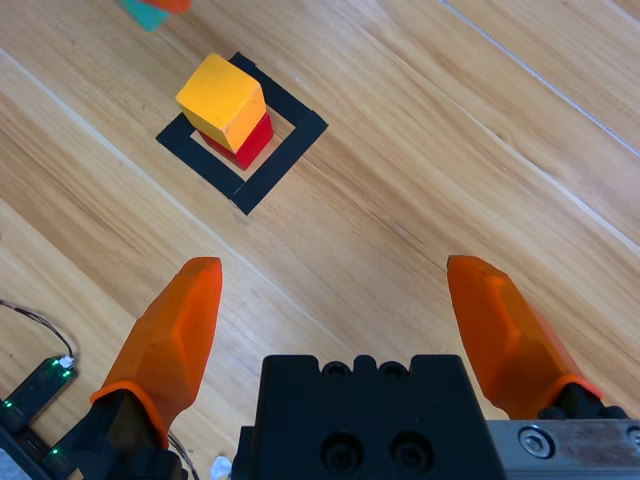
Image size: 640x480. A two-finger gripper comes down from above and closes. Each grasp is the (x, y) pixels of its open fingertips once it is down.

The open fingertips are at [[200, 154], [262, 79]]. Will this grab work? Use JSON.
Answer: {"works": true}

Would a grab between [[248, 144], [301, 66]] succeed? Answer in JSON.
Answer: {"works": false, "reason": "finger_hits_object"}

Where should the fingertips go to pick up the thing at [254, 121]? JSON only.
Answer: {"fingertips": [[170, 116], [284, 106]]}

